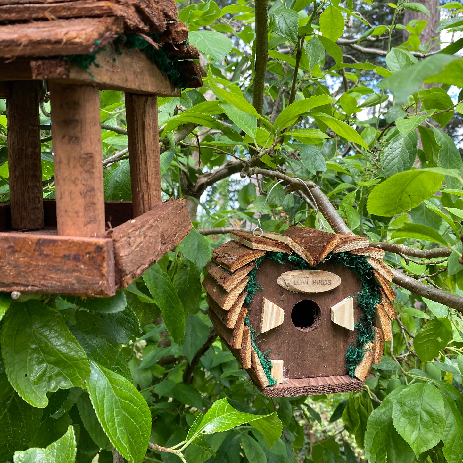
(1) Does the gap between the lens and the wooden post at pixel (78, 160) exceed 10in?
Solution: yep
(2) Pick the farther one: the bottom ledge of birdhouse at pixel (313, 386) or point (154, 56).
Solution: The farther one is the bottom ledge of birdhouse at pixel (313, 386).
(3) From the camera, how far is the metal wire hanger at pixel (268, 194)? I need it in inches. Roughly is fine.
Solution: 28in or so.
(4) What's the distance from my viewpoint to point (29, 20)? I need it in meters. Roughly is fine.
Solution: Close to 0.46m.
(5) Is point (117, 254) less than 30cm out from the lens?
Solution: nope
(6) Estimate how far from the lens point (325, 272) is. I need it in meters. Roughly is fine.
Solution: Approximately 0.66m.
